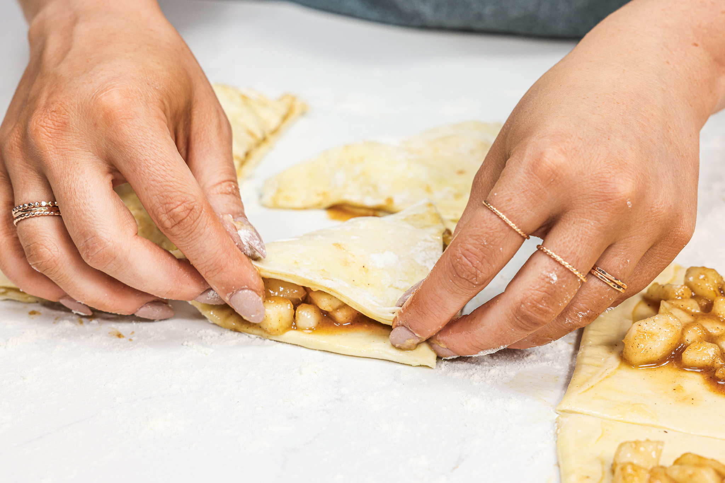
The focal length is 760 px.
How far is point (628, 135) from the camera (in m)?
0.240
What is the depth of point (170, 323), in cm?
29.9
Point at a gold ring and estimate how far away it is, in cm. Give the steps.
Pixel: (561, 261)
Opposite edges: (536, 245), (586, 279)
Size in the image = √((586 − 536)² + (279 − 245)²) = 60 px
True size ≈ 1.9 cm
Depth = focal length × true size / size in the image = 760 × 1.9 / 60 = 24.1 cm
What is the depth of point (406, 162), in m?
0.389
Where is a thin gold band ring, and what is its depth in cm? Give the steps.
Pixel: (35, 210)
Opposite edges: (12, 214), (57, 206)
Size in the image = √((57 − 12)² + (214 − 206)²) = 46 px
True size ≈ 1.6 cm
Depth = focal length × true size / size in the image = 760 × 1.6 / 46 = 26.4 cm
